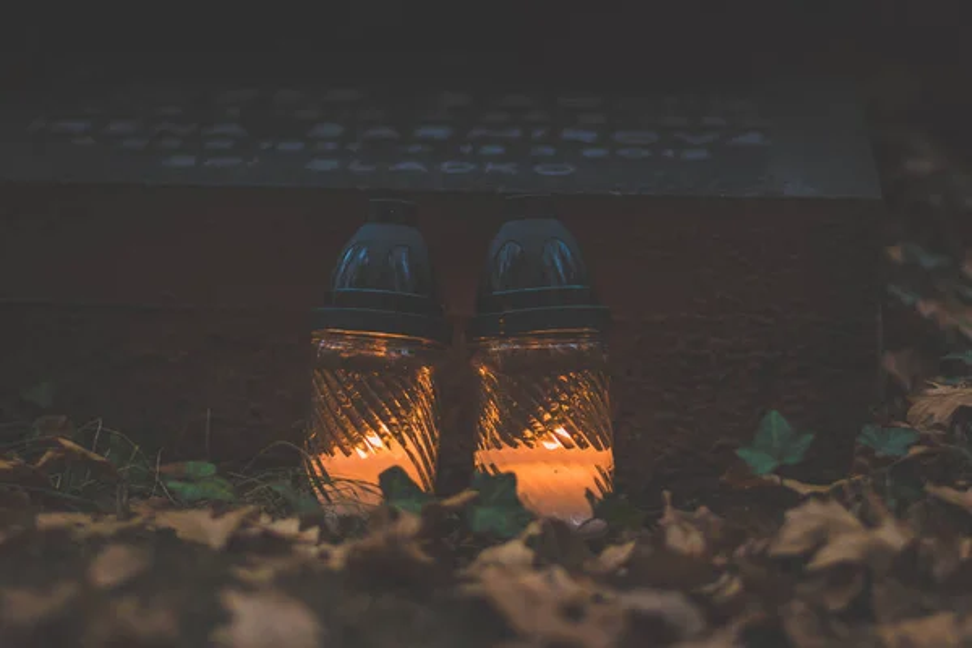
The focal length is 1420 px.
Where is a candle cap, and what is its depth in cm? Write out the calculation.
Pixel: (384, 279)
Opposite edges: (383, 332), (387, 198)
Span in pixels = sqrt((387 - 383)^2 + (332 - 198)^2) = 134 px
Physical span: about 9.0 cm
Distance from the camera = focal length * physical span / span in pixels = 1420 * 9.0 / 134 = 95.4 cm
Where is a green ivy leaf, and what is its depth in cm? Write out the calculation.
Pixel: (775, 444)
Opposite edges: (744, 460), (810, 433)
Span in pixels = sqrt((810 - 744)^2 + (460 - 433)^2) = 71 px
Physical span: about 4.5 cm
Distance from the camera = focal length * physical span / span in pixels = 1420 * 4.5 / 71 = 90.0 cm
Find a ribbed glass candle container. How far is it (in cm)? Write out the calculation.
Pixel: (543, 368)
Opposite edges: (524, 196), (559, 517)
Span in pixels = sqrt((559 - 524)^2 + (517 - 196)^2) = 323 px
Physical span: about 22.1 cm
Distance from the camera = focal length * physical span / span in pixels = 1420 * 22.1 / 323 = 97.2 cm
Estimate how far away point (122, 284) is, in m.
1.104
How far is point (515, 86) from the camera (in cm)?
114.0
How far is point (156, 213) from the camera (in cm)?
110.0
